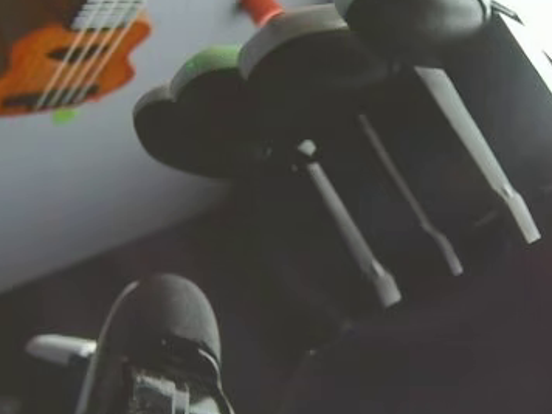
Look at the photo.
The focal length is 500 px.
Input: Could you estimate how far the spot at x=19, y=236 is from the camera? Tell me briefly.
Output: In this image, the depth of the spot at x=19, y=236 is roughly 0.667 m.
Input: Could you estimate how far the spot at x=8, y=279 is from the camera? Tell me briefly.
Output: In this image, the depth of the spot at x=8, y=279 is roughly 0.760 m.
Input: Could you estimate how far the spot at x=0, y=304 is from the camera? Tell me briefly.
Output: In this image, the depth of the spot at x=0, y=304 is roughly 0.774 m.
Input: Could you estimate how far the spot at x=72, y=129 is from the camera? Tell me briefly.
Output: In this image, the depth of the spot at x=72, y=129 is roughly 0.535 m.
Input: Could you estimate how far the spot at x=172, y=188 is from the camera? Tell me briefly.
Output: In this image, the depth of the spot at x=172, y=188 is roughly 0.783 m.
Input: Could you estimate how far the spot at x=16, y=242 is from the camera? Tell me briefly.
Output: In this image, the depth of the spot at x=16, y=242 is roughly 0.679 m.
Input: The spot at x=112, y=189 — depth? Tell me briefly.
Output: The spot at x=112, y=189 is at a depth of 0.688 m.
